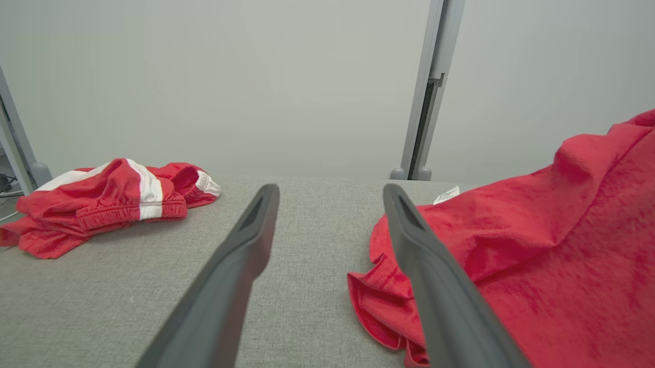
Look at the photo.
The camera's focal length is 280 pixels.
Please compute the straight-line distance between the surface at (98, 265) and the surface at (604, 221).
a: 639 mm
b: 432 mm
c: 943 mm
b
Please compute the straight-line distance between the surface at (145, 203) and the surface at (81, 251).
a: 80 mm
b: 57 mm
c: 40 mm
a
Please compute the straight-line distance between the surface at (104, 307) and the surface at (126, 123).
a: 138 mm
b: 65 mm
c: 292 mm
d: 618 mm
d
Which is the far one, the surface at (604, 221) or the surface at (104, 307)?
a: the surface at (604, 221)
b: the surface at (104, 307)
b
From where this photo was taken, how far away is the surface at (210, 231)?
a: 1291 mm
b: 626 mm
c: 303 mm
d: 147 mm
c
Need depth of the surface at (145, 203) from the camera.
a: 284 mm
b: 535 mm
a
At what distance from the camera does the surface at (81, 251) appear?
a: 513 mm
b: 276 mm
b
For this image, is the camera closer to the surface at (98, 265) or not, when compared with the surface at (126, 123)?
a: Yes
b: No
a
